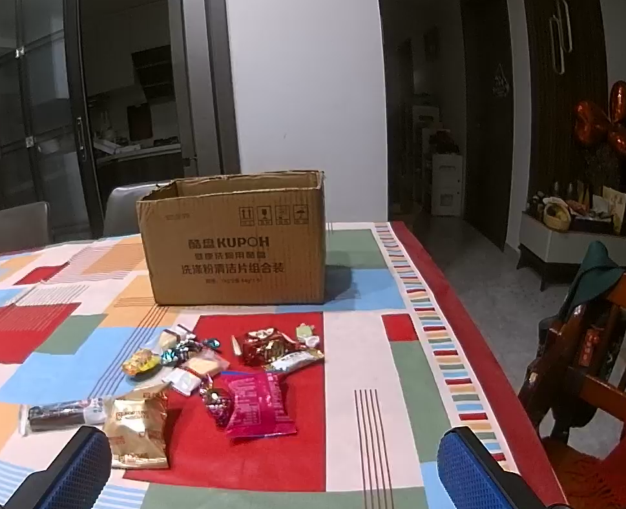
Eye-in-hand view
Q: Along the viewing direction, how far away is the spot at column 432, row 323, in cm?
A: 45.6cm
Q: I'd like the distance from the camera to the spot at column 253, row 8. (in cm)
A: 136.0cm
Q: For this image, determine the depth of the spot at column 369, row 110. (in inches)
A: 59.5in
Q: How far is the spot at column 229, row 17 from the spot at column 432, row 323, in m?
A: 1.456m
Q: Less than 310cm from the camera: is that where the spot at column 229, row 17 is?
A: Yes
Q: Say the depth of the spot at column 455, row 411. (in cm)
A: 31.5cm
